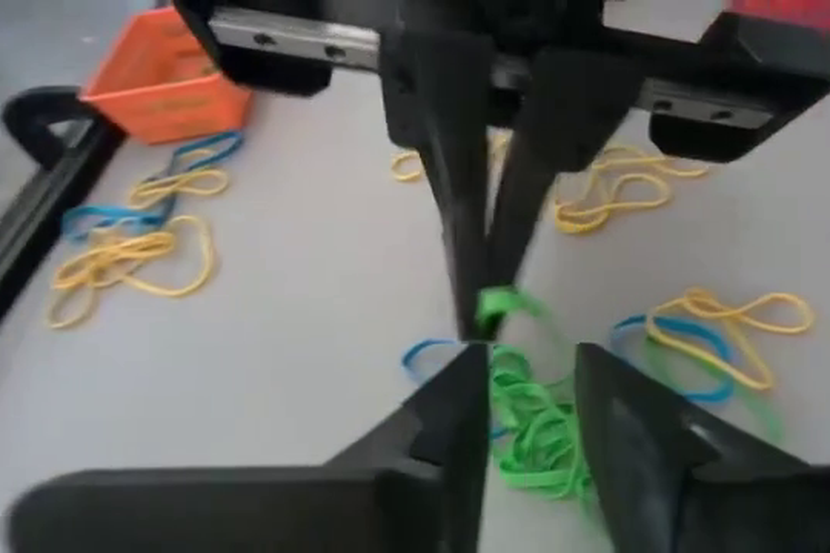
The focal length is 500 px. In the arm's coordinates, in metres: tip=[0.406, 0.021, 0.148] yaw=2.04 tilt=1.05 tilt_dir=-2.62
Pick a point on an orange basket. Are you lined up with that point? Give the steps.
Orange basket: at (159, 89)
Going straight down, the gripper lands at: (541, 536)
Gap right in the image: about -0.280 m
Gap up in the image: about 0.315 m
Image right, in the arm's axes = (cos(yaw), sin(yaw)) = (cos(2.04), sin(2.04)) = (-0.452, 0.892)
Image up, in the arm's axes = (-sin(yaw), cos(yaw)) = (-0.892, -0.452)
Move = gap right * image right + gap up * image up = -0.280 * (-0.452, 0.892) + 0.315 * (-0.892, -0.452) = (-0.154, -0.392) m
New position = tip + move = (0.406, 0.021) + (-0.154, -0.392) = (0.252, -0.371) m
Distance to move = sqrt((-0.154)^2 + (-0.392)^2) = 0.421 m
Lined up (within 0.02 m)? 0.421 >= 0.02, so no
